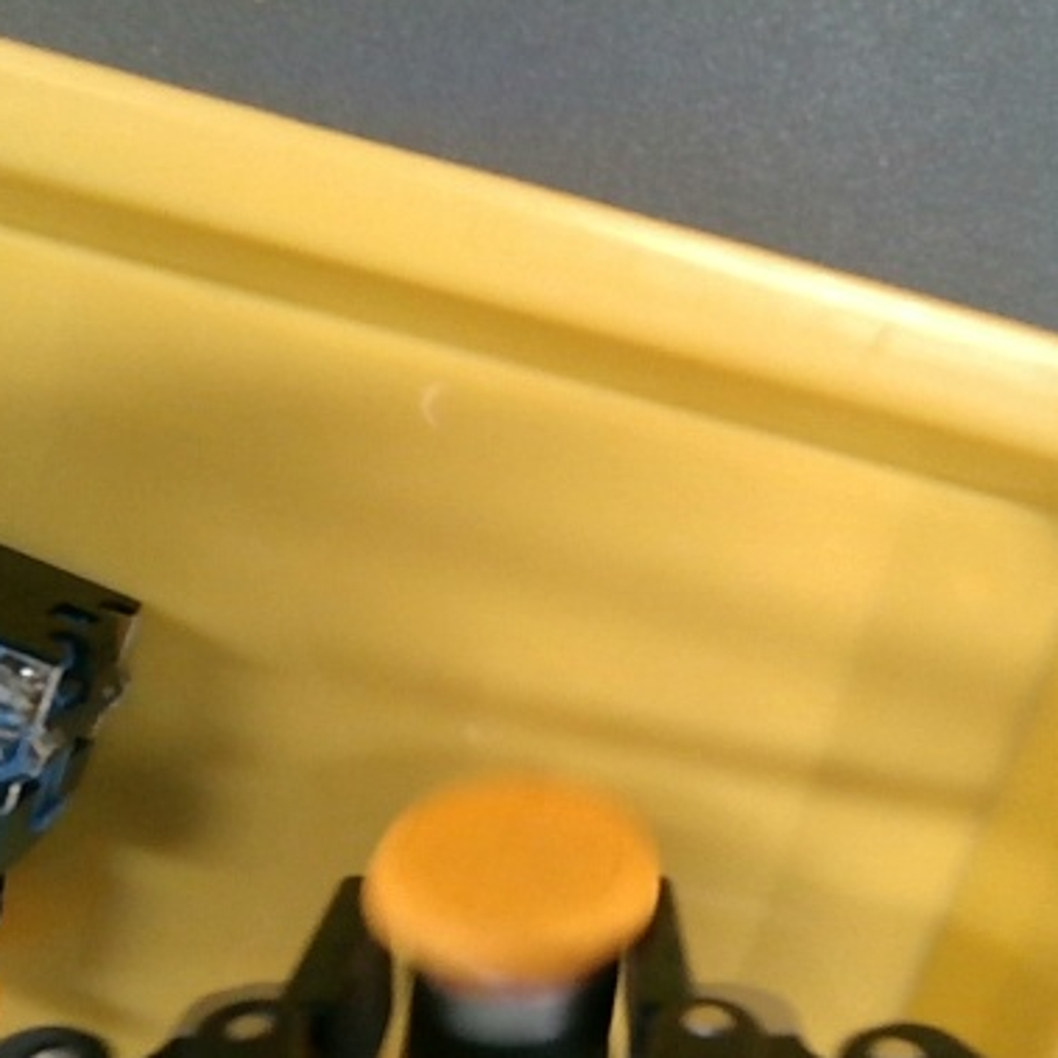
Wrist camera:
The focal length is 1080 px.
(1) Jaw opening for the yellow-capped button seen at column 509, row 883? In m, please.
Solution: ~0.037 meters
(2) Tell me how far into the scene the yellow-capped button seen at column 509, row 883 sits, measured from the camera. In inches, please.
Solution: ~5.2 inches
